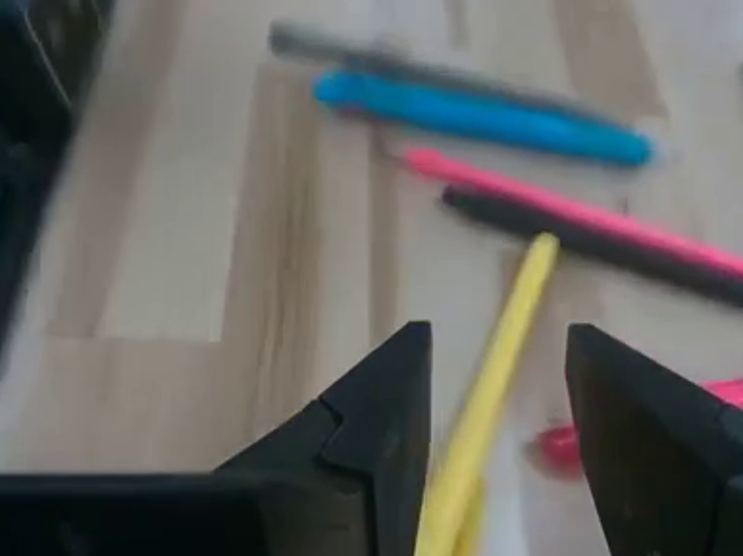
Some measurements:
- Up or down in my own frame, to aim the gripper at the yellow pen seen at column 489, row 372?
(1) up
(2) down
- 2
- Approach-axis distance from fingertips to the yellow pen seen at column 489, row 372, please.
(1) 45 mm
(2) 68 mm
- 2
